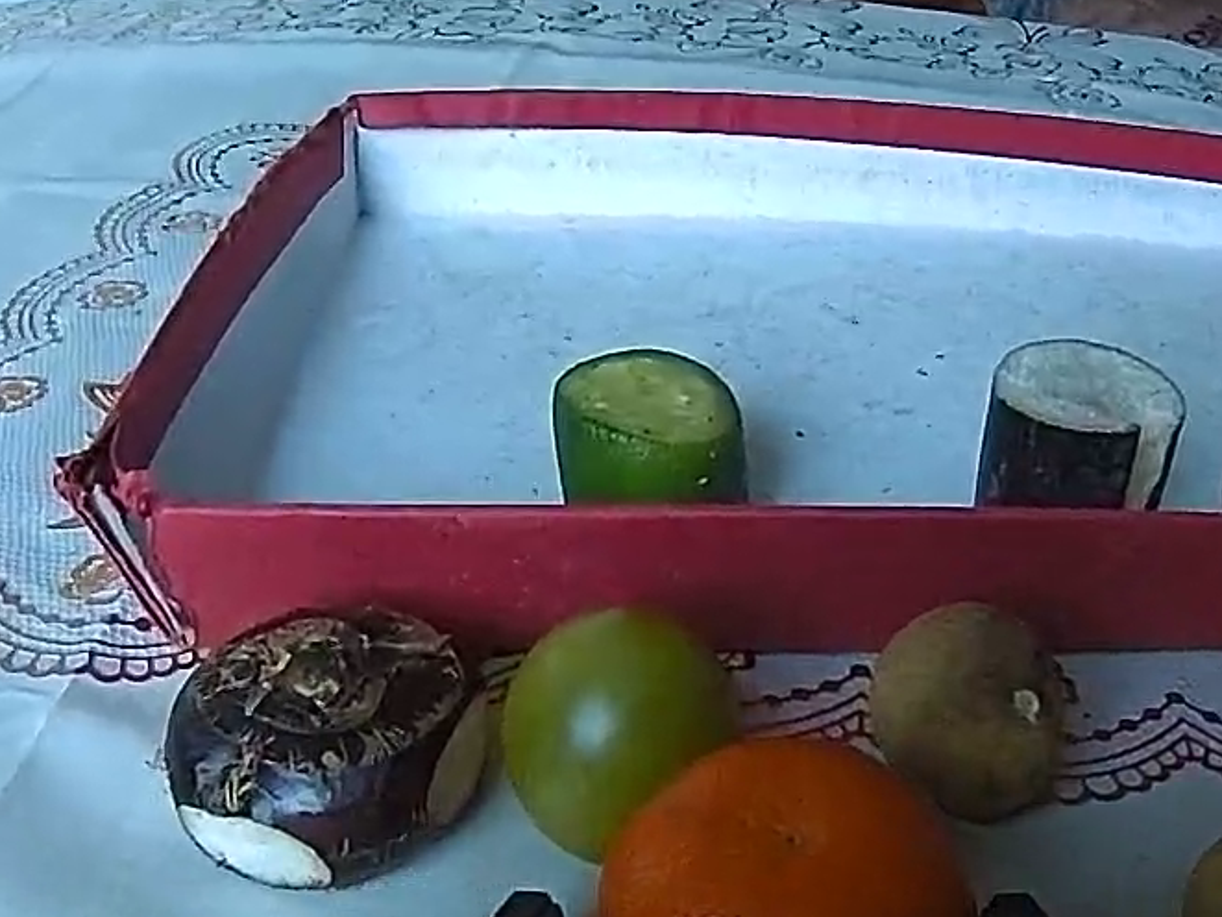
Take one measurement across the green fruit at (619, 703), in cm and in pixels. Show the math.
True size ≈ 3.0 cm
Endpoints: (518, 794), (694, 638)
Size in the image = √((694 − 518)² + (794 − 638)²) = 235 px
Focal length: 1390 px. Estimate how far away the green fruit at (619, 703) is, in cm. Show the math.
Distance from the camera = focal length × true size ÷ size in the image = 1390 × 3.0 ÷ 235 = 17.7 cm
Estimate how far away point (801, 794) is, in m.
0.145
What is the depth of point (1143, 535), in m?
0.208
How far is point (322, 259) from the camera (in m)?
0.316
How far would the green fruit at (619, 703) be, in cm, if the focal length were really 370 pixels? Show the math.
Distance from the camera = focal length × true size ÷ size in the image = 370 × 3.0 ÷ 235 = 4.7 cm
